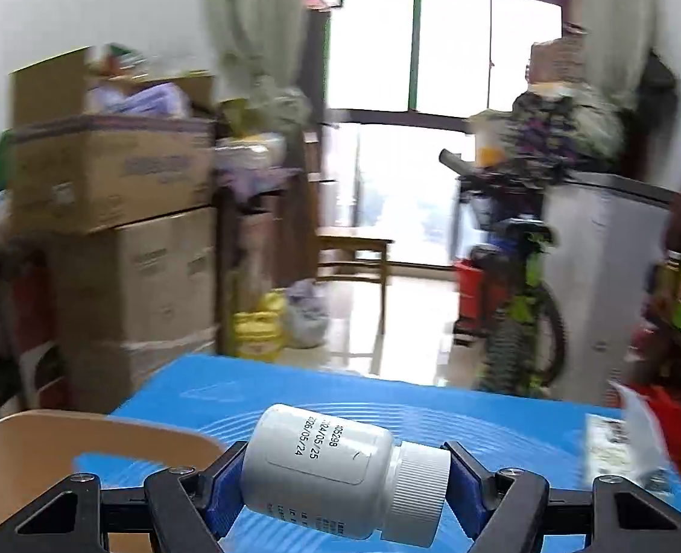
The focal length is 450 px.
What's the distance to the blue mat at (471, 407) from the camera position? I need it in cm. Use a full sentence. Seen from the camera, the blue mat at (471, 407) lies at a depth of 54.3 cm.
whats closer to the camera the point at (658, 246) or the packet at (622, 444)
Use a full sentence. From the camera's viewpoint, the closer of the point at (658, 246) and the packet at (622, 444) is the packet at (622, 444).
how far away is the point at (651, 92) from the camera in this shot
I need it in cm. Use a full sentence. From where the picture was taken, the point at (651, 92) is about 151.8 cm away.
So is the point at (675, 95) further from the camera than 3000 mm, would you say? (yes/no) no
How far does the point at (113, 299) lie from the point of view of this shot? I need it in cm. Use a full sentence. The point at (113, 299) sits 87.8 cm from the camera.
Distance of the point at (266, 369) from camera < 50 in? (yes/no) yes
